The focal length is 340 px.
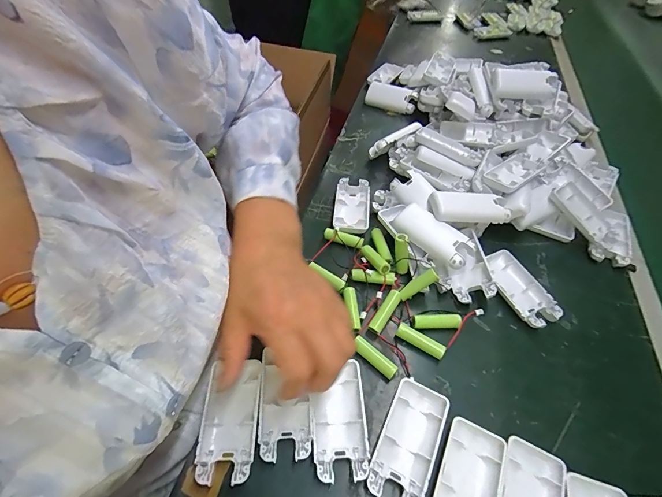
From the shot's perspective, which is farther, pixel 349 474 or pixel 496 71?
pixel 496 71

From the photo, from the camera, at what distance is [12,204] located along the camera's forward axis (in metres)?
0.165

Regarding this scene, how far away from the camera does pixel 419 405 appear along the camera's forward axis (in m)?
0.312

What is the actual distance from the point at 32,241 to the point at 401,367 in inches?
11.82

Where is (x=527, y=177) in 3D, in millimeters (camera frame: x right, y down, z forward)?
(263, -96, 457)

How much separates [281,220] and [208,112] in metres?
0.104

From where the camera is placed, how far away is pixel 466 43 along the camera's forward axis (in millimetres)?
831

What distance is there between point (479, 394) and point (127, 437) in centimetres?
28.8

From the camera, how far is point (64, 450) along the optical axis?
176 mm

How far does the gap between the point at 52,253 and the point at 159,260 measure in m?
0.064

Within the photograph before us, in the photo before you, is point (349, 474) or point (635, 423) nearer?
point (349, 474)

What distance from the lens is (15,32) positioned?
0.500 feet

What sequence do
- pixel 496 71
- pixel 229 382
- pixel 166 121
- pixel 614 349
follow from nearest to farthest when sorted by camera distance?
pixel 166 121, pixel 229 382, pixel 614 349, pixel 496 71

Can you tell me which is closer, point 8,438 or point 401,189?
point 8,438

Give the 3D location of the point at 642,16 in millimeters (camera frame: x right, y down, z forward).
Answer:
(989, -737, 1085)

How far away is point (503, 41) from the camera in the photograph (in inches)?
32.32

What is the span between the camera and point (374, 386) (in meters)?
0.325

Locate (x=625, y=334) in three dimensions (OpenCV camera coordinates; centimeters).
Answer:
(31.5, 9.2, 36.4)

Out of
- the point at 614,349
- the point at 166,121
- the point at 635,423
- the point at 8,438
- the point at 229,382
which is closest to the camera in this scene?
the point at 8,438

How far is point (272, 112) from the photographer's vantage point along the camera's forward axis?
1.102 ft

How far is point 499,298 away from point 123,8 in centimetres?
40.4

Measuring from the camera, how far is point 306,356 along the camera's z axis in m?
0.252

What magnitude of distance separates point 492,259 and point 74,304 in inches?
15.93
